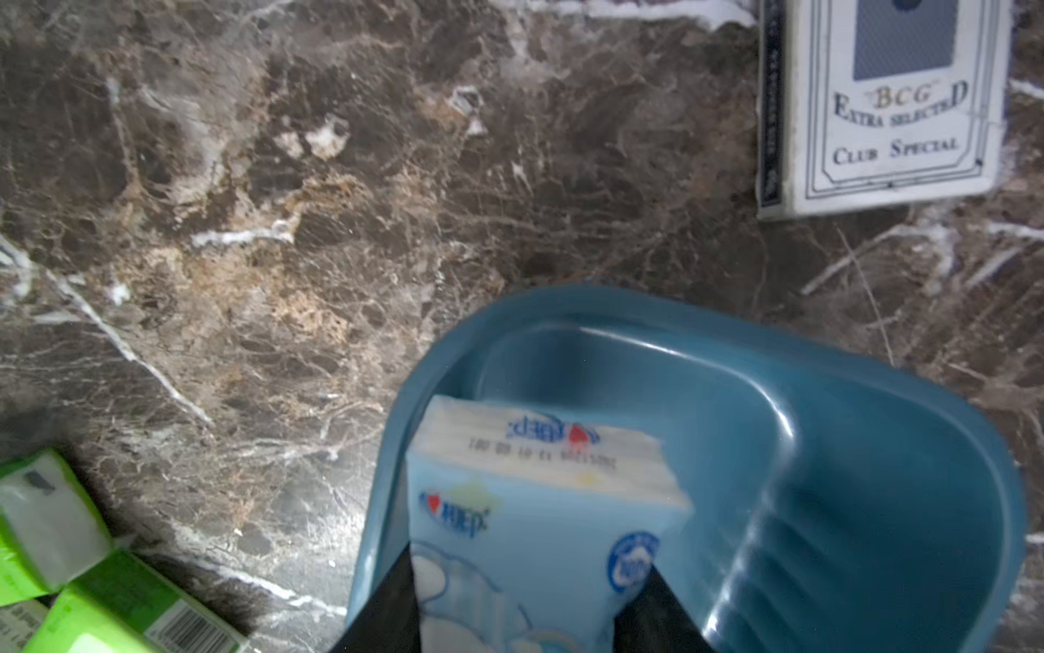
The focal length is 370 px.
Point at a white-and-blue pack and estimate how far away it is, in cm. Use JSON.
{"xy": [545, 501], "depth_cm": 6.0}
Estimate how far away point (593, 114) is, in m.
0.136
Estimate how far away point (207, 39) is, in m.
0.136
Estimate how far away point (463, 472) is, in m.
0.060
